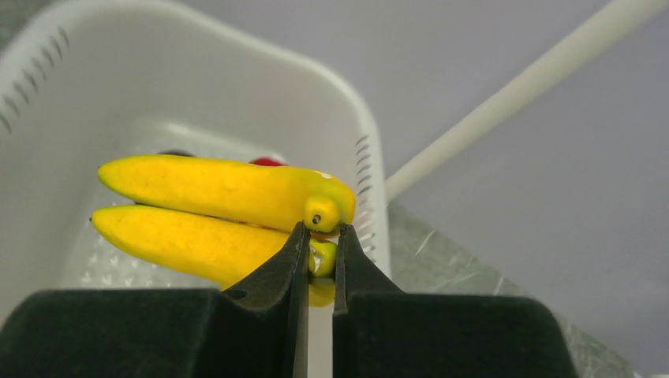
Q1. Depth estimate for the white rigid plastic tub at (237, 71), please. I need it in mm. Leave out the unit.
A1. 357

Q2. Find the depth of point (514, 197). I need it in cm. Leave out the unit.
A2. 45.0

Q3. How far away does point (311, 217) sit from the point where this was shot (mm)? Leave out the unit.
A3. 138

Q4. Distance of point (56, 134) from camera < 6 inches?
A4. no

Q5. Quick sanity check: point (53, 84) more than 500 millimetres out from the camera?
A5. no

